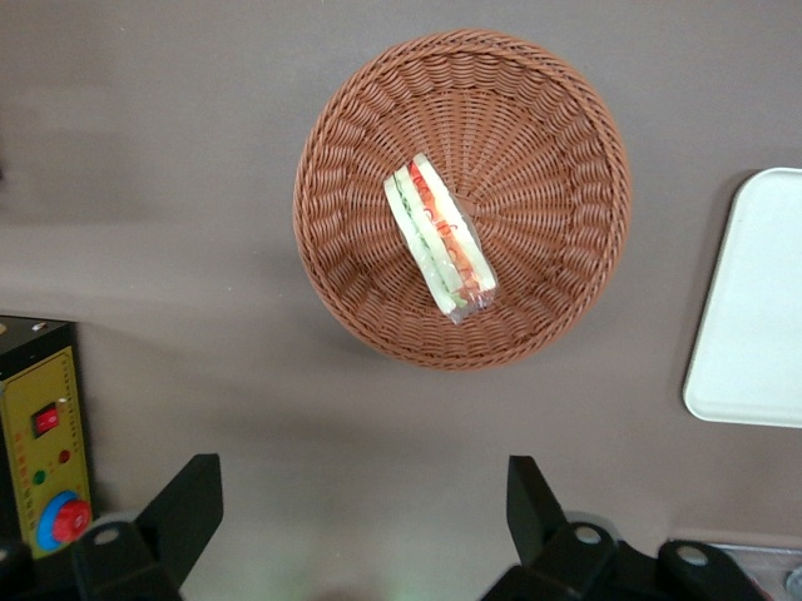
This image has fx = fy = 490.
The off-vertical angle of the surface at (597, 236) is 26 deg.
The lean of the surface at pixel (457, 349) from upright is 35 deg.
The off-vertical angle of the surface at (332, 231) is 32 deg.
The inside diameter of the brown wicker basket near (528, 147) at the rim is 273 millimetres.
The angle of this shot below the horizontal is 74 deg.
